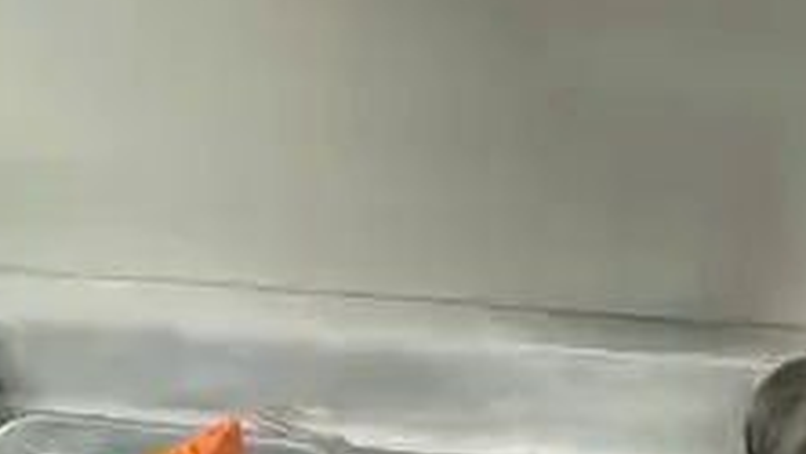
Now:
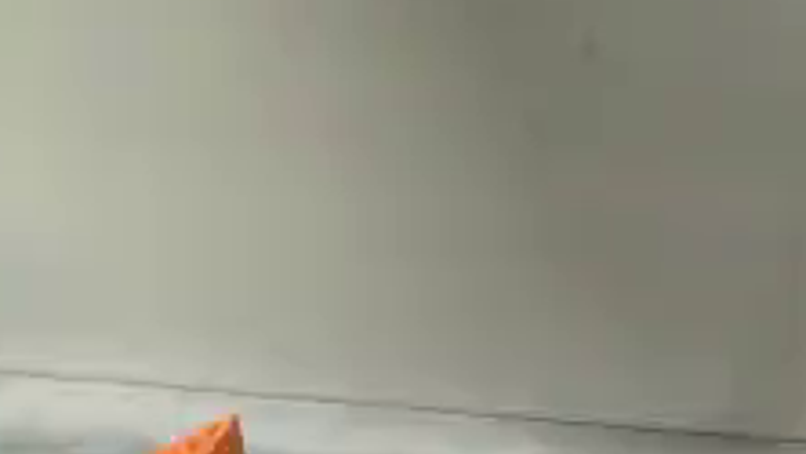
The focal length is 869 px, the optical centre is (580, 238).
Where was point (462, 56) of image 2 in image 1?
out of view
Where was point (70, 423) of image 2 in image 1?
[92, 317]
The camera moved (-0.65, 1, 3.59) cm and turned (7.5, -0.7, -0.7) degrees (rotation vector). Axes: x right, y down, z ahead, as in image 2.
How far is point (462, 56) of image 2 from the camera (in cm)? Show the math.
Match in image 1: out of view, so can't triangulate
Estimated depth: about 30.7 cm
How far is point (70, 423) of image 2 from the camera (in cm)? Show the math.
Match in image 1: (92, 317)
Lens distortion: small
Corrected for the turn = (92, 317) rotated by (-7.5, 0.7, 0.7) degrees = (95, 427)
Parallax in x = 95 - 70 = 25 px
Pixels from centre = 95 - 580 = -485 px
Depth = (focal length * move right - pixels from centre * move ahead) / parallax = (869 * (-0.65) - (-485) * 3.59) / 25 = (-564.85 - (-1741.15)) / 25 = 1176.3 / 25 = 47.1 cm
